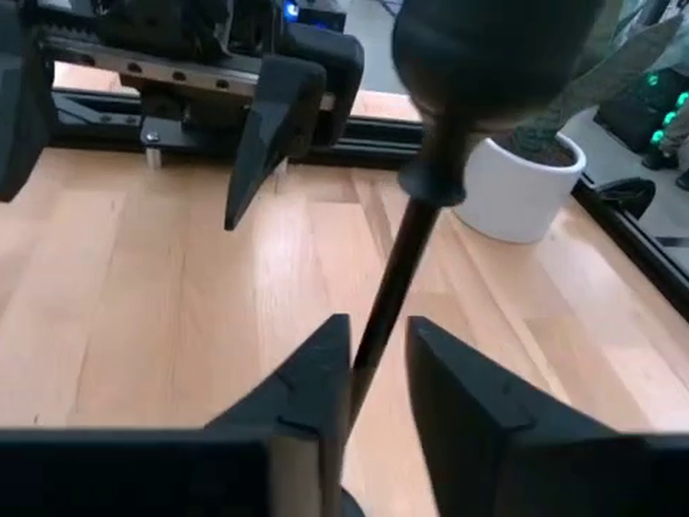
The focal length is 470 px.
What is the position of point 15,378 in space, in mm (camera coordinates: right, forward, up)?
(-167, 232, -61)

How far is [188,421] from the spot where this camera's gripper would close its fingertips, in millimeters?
165

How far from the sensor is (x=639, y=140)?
281.3cm

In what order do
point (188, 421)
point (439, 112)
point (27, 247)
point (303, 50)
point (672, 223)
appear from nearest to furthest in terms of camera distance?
point (439, 112), point (303, 50), point (188, 421), point (27, 247), point (672, 223)

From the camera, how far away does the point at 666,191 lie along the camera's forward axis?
250.6 cm

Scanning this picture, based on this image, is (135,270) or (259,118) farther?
(135,270)

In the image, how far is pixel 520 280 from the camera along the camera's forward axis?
0.366m

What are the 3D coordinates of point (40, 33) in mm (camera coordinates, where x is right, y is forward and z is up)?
(-129, 194, 96)

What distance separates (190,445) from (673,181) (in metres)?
3.209

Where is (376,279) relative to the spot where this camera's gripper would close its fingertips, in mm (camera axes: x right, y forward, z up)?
(14, 227, 3)

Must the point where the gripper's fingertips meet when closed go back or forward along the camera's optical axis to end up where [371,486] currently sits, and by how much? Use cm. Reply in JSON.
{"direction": "forward", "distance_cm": 11.7}

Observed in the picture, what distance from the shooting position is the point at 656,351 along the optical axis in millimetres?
334

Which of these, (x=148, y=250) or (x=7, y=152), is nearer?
(x=7, y=152)

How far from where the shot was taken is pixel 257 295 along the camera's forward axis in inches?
12.00

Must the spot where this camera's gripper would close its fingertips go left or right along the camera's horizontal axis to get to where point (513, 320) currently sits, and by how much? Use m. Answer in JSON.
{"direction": "right", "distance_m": 0.110}

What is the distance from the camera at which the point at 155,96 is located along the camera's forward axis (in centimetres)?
24.2

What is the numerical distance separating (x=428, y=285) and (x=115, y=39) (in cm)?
24.4

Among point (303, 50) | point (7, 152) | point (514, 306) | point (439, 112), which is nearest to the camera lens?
point (439, 112)

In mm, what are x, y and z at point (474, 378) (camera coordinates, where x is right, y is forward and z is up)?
(20, 74, -19)

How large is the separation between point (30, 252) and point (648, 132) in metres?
3.280

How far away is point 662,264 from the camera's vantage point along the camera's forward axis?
1.290ft

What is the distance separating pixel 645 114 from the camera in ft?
9.105

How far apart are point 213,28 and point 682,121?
308.0 centimetres

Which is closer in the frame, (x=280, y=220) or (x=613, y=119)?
(x=280, y=220)

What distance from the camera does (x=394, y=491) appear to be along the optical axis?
22.6 centimetres

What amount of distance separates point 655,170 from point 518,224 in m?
2.877

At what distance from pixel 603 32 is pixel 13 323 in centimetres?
39.7
